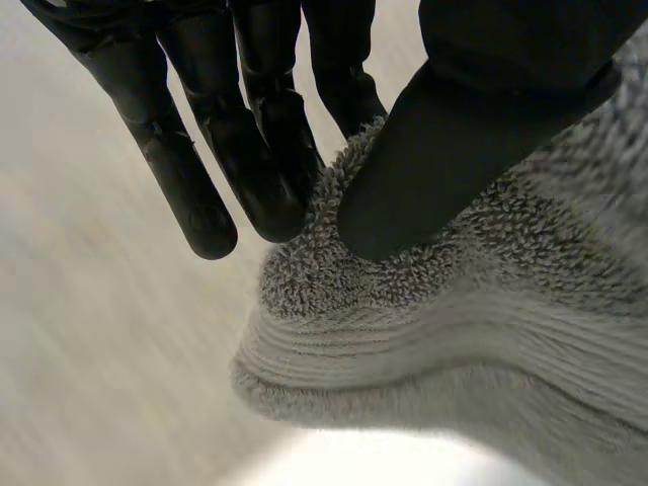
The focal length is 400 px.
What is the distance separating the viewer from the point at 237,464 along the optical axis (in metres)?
0.570

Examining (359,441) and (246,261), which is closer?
(359,441)

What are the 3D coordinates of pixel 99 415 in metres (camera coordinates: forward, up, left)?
(0.522, -0.224, 0.298)

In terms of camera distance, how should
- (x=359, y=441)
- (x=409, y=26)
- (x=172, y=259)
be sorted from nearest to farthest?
(x=359, y=441) → (x=172, y=259) → (x=409, y=26)

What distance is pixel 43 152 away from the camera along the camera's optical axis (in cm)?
51.1

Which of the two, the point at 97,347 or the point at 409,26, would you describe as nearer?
the point at 97,347

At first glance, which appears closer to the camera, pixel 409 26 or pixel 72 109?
pixel 72 109

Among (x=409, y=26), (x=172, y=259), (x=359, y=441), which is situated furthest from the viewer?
(x=409, y=26)

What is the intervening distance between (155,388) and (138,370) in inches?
1.37

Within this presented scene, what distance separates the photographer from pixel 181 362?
55.8 centimetres

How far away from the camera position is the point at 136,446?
536 mm

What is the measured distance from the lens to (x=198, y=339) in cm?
56.7

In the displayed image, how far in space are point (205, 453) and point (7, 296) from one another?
333 millimetres

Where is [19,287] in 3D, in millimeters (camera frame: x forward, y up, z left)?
(497, -51, 385)

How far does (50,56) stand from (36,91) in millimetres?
51

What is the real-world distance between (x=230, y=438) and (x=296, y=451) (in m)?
0.111

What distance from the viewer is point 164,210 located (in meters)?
0.556

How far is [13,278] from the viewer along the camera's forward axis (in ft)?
1.626

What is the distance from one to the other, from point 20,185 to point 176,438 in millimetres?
394

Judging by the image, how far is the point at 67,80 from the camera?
522 mm

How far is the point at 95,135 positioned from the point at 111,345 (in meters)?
0.284

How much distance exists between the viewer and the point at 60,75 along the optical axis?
1.706ft

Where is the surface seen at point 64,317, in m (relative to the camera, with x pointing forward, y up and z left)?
(0.512, -0.092, 0.339)
